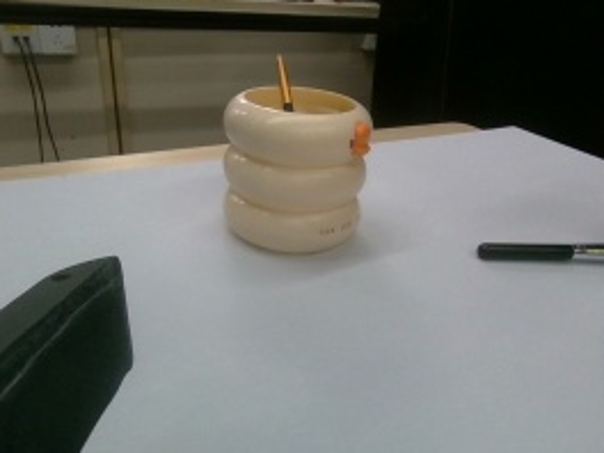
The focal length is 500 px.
the depth at the spot at pixel 438,213?
[A] 0.430 metres
[B] 0.755 metres
Answer: A
Next, the distance between the spot at pixel 380,390 and the spot at pixel 481,312.
[A] 0.102 metres
[B] 0.068 metres
Answer: A
the depth at the spot at pixel 46,62?
[A] 1.315 metres
[B] 0.804 metres
Answer: A
